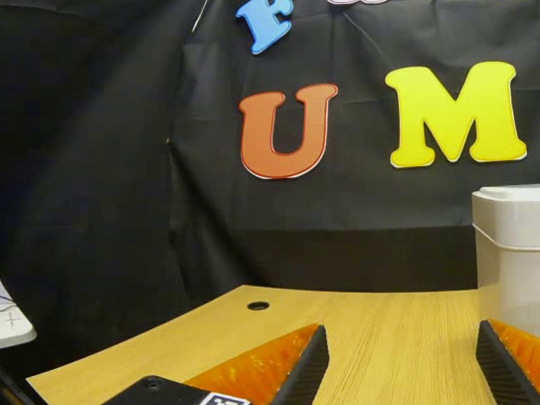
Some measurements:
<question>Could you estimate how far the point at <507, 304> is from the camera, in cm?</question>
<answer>Depth: 19.1cm.</answer>
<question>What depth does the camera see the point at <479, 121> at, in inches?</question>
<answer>23.6in, roughly.</answer>
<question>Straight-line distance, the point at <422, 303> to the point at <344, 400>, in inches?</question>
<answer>Close to 13.8in.</answer>
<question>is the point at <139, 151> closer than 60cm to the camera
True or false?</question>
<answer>False</answer>
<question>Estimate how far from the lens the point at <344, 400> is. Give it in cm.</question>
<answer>31.3cm.</answer>
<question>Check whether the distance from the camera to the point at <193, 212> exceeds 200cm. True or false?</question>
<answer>False</answer>
